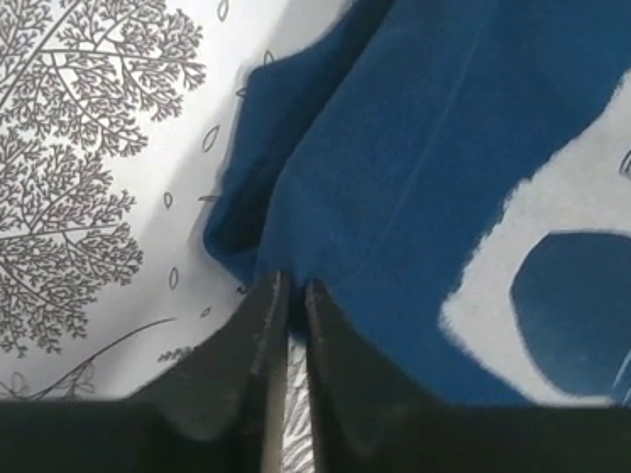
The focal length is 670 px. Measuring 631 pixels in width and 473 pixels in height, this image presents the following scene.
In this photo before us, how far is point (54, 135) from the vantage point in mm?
148

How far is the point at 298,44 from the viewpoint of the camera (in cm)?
18.0

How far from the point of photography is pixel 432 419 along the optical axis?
0.037m

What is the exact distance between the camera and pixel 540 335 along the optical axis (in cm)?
22.2

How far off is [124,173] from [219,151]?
0.026 metres

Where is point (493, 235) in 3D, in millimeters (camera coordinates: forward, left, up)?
(205, -54, 0)

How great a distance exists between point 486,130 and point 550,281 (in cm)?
5.9

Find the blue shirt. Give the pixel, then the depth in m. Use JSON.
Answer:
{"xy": [498, 103], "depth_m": 0.190}

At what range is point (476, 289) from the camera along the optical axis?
0.207m

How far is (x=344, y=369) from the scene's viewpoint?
0.092 meters

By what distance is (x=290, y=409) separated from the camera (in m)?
0.209

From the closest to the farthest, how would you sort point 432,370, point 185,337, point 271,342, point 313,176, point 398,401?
point 398,401 → point 271,342 → point 313,176 → point 185,337 → point 432,370

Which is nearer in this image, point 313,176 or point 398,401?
point 398,401

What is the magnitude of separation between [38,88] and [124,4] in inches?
1.10

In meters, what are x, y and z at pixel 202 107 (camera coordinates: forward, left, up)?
(0.168, 0.029, 0.033)

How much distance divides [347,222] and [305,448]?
0.298 ft

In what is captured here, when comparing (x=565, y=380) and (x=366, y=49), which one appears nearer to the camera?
(x=366, y=49)

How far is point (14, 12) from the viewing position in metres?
0.137
